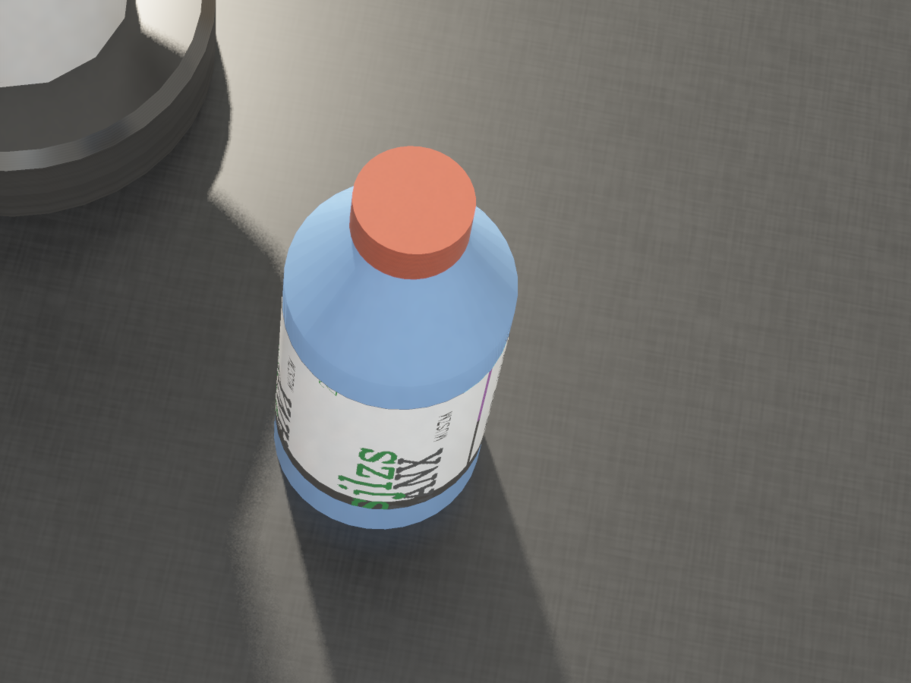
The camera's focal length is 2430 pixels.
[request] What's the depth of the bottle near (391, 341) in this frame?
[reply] Roughly 60.3 cm
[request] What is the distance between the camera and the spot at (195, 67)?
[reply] Roughly 72.2 cm
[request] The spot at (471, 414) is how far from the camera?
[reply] Roughly 64.6 cm
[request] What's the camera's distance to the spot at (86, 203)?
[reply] Roughly 72.8 cm
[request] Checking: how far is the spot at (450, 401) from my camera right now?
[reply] Roughly 62.6 cm
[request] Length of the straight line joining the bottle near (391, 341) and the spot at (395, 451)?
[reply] Roughly 5.2 cm
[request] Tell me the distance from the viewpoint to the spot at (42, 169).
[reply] Roughly 70.3 cm
